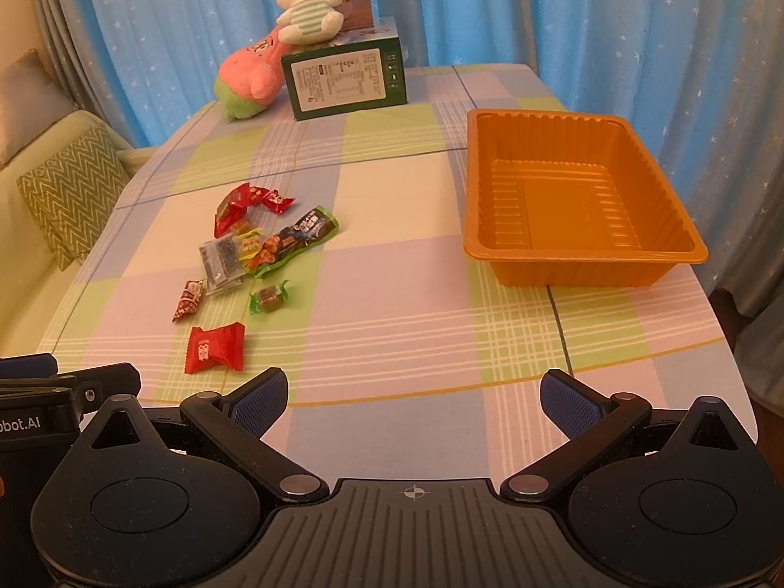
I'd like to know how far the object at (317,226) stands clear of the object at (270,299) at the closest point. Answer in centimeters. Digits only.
2.3

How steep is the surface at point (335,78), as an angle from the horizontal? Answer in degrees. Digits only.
87

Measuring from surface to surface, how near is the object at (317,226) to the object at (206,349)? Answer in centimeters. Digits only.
6.3

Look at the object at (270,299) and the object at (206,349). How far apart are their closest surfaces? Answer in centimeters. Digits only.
2.1

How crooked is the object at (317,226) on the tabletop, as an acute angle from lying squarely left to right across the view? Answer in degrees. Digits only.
41

